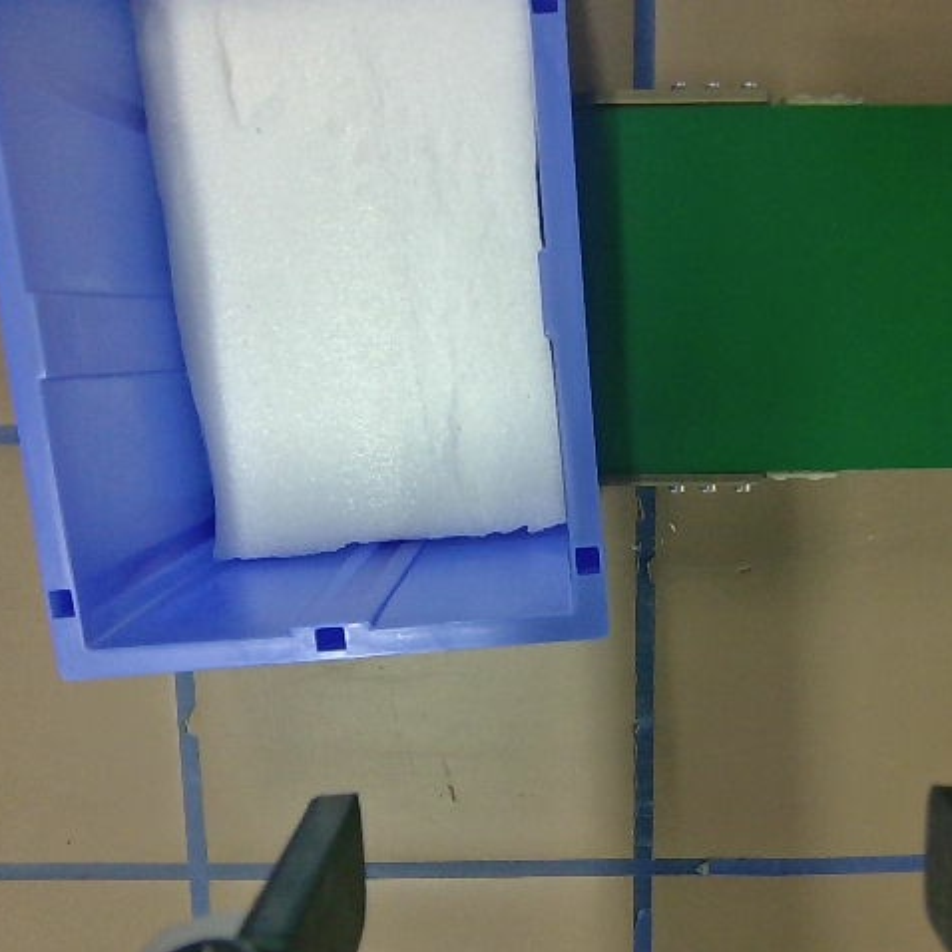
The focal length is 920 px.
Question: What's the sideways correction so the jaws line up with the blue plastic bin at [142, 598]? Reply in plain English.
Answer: The lateral move that lines the hand up with the blue plastic bin at [142, 598] is 7.2 inches to the left.

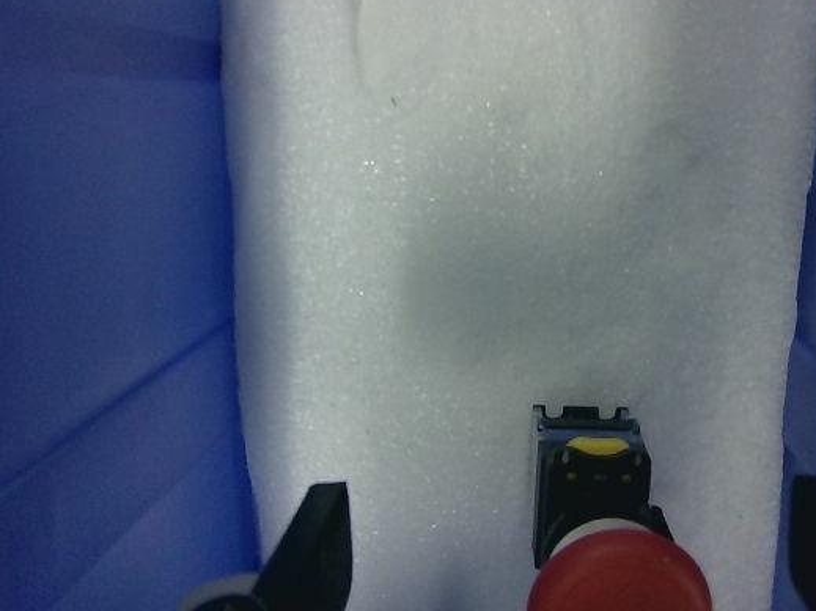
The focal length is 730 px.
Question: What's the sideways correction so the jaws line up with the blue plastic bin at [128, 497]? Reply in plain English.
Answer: The lateral move that lines the hand up with the blue plastic bin at [128, 497] is 4.0 inches to the left.

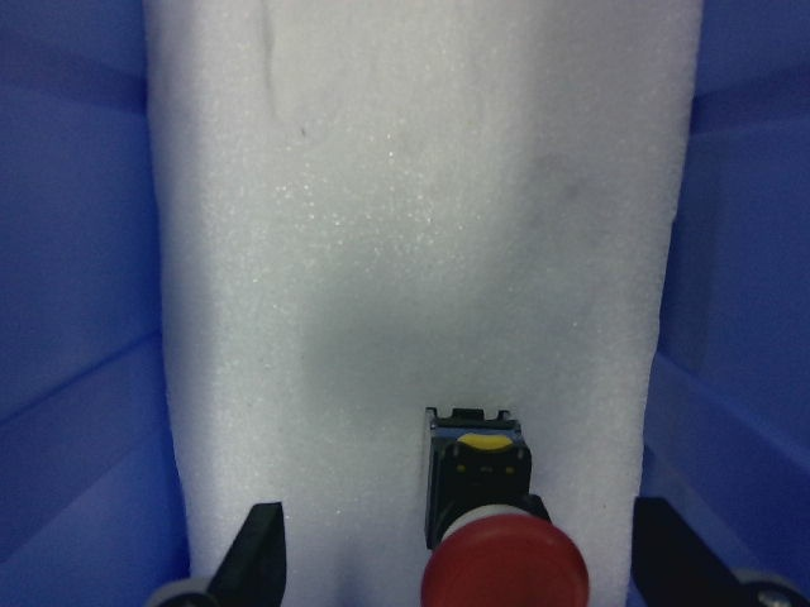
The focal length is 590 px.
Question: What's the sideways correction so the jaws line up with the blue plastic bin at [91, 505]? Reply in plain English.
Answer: The lateral move that lines the hand up with the blue plastic bin at [91, 505] is 4.0 inches to the left.

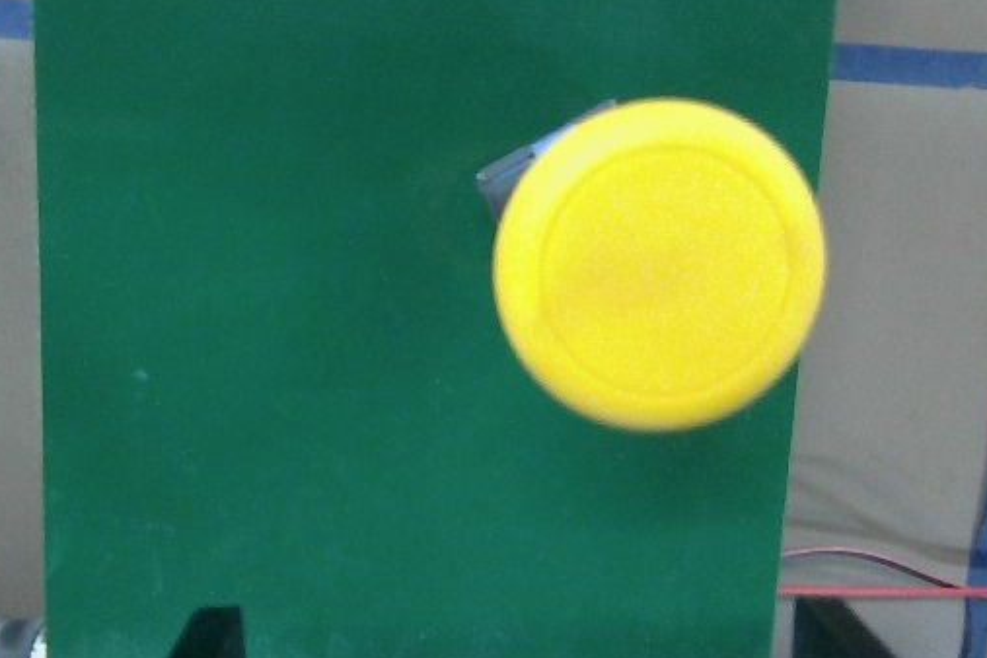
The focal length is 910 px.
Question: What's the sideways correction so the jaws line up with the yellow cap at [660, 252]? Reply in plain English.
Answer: The lateral move that lines the hand up with the yellow cap at [660, 252] is 0.8 inches to the right.

